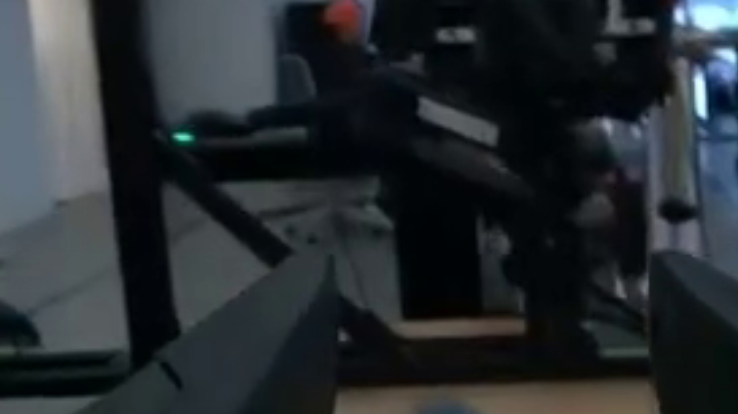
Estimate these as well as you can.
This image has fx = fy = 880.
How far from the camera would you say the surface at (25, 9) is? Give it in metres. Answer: 5.316 m
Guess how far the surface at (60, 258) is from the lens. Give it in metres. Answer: 4.710 m
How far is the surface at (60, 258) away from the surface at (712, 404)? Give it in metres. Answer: 4.915 m
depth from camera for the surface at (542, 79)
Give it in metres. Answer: 0.629 m
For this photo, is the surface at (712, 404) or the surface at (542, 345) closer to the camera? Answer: the surface at (712, 404)
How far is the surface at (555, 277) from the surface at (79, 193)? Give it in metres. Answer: 5.354 m
